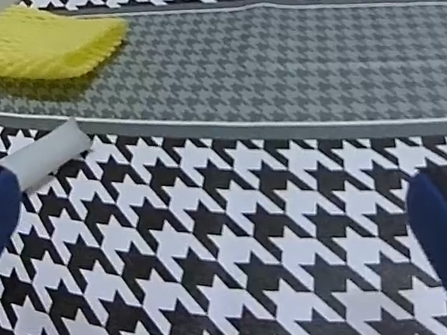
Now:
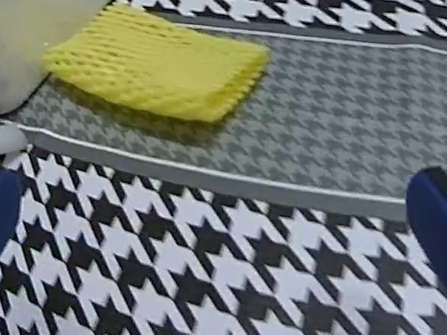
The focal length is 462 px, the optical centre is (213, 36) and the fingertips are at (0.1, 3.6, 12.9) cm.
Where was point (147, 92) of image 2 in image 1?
[24, 62]
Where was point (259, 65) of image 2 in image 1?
[118, 34]
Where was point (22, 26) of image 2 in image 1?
out of view
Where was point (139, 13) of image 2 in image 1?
[31, 11]
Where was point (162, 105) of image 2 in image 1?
[34, 70]
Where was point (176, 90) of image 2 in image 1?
[44, 56]
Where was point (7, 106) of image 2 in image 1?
out of view
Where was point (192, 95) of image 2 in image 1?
[54, 57]
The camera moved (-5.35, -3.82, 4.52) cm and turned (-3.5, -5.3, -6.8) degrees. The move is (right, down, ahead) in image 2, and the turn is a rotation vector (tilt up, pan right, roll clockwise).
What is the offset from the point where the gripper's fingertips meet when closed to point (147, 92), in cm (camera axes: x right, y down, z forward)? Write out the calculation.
In image 1: (24, 62)
Lens distortion: significant, but it mostly cancels in the depth
With the camera's turn undone = (24, 62) rotated by (3.5, 5.3, 6.8) degrees = (72, 14)
Disparity in y = 14 - 92 = -78 px
Pixels from centre = 14 - 36 = -22 px
Depth = (focal length × move down - pixels from centre × move ahead) / disparity = (462 × (-3.82) - (-22) × 4.52) / (-78) = (-1764.84 - (-99.44)) / (-78) = -1665.4 / (-78) = 21.4 cm
Right of the camera = (x - centre x) × depth / focal length = (147 - 213) × 21.4 / 462 = -3.1 cm
Down from the camera = (y - centre y) × depth / focal length = (92 - 36) × 21.4 / 462 = 2.6 cm
From the fingertips = (right, down, depth) - fingertips = (-3.1, 2.6, 21.4) - (0.1, 3.6, 12.9) = (-3.2, -1.0, 8.5) cm
Is that point where the fingertips would close? no
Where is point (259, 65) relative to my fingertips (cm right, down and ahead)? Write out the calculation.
In image 1: (118, 34)
Lens distortion: small
With the camera's turn undone = (118, 34) rotated by (3.5, 5.3, 6.8) degrees = (164, -3)
Disparity in x = 164 - 259 = -95 px
Pixels from centre = 164 - 213 = -49 px
Depth = (focal length × move right - pixels from centre × move ahead) / disparity = (462 × (-5.35) - (-49) × 4.52) / (-95) = (-2471.7 - (-221.48)) / (-95) = -2250.22 / (-95) = 23.7 cm
Right of the camera = (x - centre x) × depth / focal length = (259 - 213) × 23.7 / 462 = 2.4 cm
Down from the camera = (y - centre y) × depth / focal length = (65 - 36) × 23.7 / 462 = 1.5 cm
From the fingertips = (right, down, depth) - fingertips = (2.4, 1.5, 23.7) - (0.1, 3.6, 12.9) = (2.3, -2.1, 10.8) cm
Is that point where the fingertips would close? no
